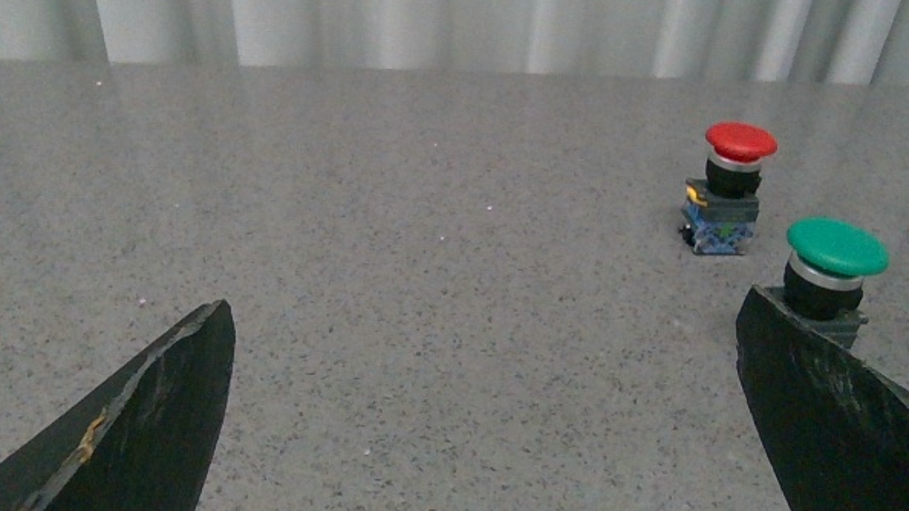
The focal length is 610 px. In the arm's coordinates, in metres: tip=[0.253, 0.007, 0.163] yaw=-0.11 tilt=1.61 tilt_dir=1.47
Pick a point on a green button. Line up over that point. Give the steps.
Green button: at (833, 245)
Spot straight below the gripper: below the image
Gap right in the image ≈ 0.172 m
Gap up in the image ≈ 0.140 m
Image right, in the arm's axes = (cos(yaw), sin(yaw)) = (cos(-0.11), sin(-0.11)) = (0.994, -0.110)
Image up, in the arm's axes = (-sin(yaw), cos(yaw)) = (0.110, 0.994)
Move = gap right × image right + gap up × image up = 0.172 × (0.994, -0.110) + 0.140 × (0.110, 0.994) = (0.186, 0.120) m
Goal = tip + move = (0.253, 0.007) + (0.186, 0.120) = (0.439, 0.127) m
Length of the move = √(0.186² + 0.120²) = 0.221 m
Lined up before moving (within 0.02 m)? 0.221 ≥ 0.02, so no
